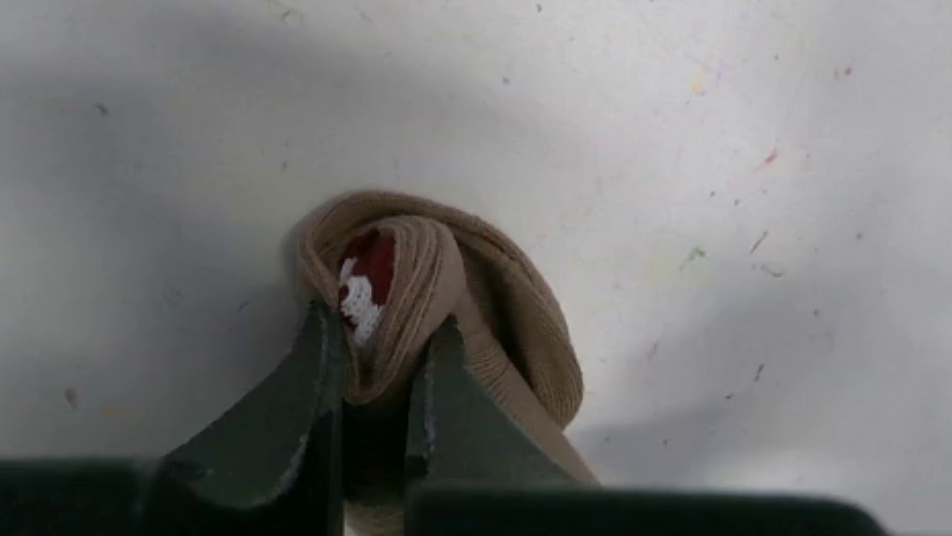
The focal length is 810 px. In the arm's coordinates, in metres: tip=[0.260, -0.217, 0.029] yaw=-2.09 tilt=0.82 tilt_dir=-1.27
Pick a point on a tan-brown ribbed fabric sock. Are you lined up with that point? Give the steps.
Tan-brown ribbed fabric sock: pixel (458, 270)
Where the gripper would land if lowered straight down: (335, 287)
Error right in the picture ≈ 0.011 m
Error up in the picture ≈ 0.010 m
Picture right, in the arm's axes = (cos(yaw), sin(yaw)) = (cos(-2.09), sin(-2.09)) = (-0.496, -0.868)
Picture up, in the arm's axes = (-sin(yaw), cos(yaw)) = (0.868, -0.496)
Move = error right × picture right + error up × picture up = 0.011 × (-0.496, -0.868) + 0.010 × (0.868, -0.496) = (0.003, -0.015) m
Target = tip + move = (0.260, -0.217) + (0.003, -0.015) = (0.263, -0.232) m
Distance to move = √(0.003² + (-0.015)²) = 0.015 m
Lined up (within 0.02 m)? 0.015 < 0.02, so yes
